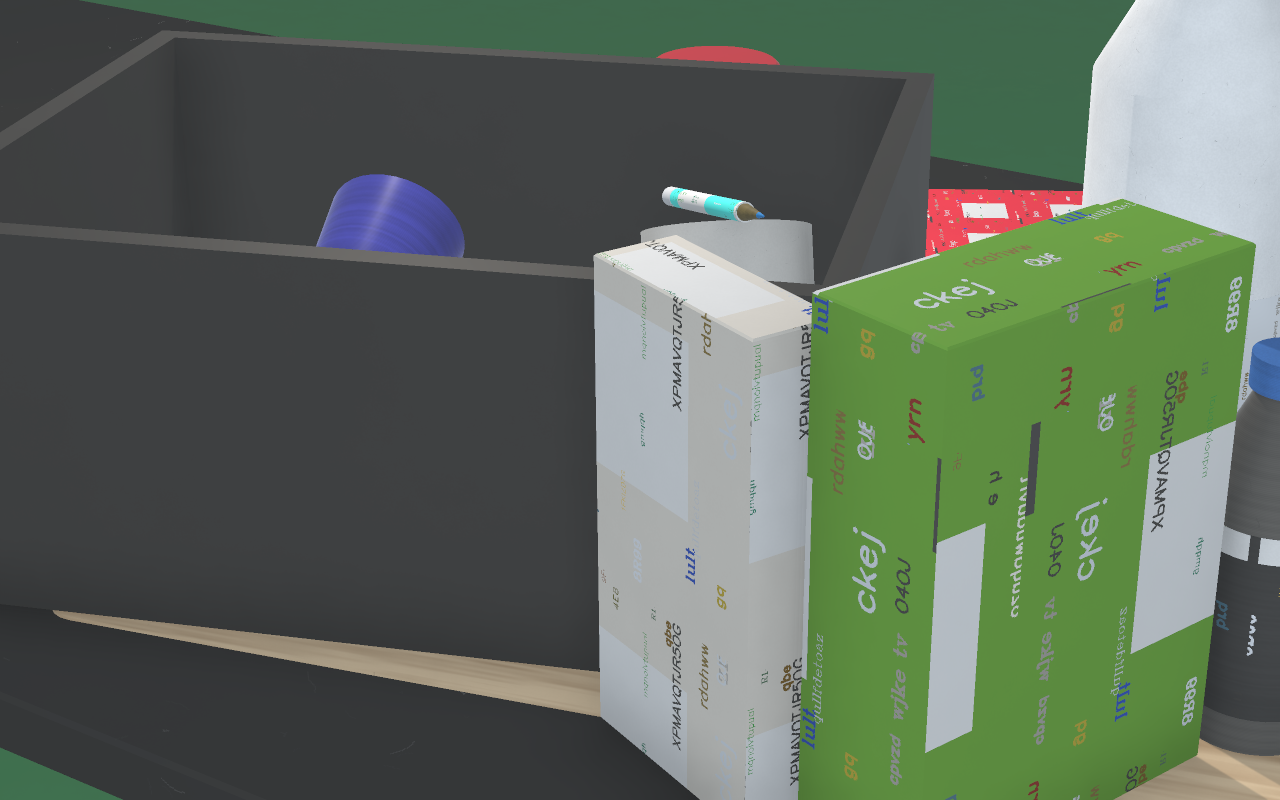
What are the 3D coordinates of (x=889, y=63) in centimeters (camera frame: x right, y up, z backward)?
(47.8, 64.4, -429.6)

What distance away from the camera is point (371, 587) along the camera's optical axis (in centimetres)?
91.5

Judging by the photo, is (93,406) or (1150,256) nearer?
(1150,256)

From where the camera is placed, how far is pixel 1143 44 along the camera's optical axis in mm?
837

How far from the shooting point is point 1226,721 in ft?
2.783

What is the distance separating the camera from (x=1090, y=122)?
0.869 metres

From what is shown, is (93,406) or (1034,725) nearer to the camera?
(1034,725)

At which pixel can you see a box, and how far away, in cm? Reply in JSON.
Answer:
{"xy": [1019, 510], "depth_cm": 73.0}

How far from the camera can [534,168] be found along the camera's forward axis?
1137mm

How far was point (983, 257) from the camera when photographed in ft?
2.467

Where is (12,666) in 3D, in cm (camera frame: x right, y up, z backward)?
(-25.6, -10.9, -91.7)

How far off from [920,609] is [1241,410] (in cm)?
17.5

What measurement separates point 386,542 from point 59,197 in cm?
26.4

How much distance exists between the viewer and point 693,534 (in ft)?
2.569

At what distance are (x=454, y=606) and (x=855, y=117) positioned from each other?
0.337 meters

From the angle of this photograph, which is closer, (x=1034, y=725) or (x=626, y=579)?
(x=1034, y=725)

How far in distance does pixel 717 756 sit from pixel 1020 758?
0.108 m

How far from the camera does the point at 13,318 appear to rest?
90.0 cm
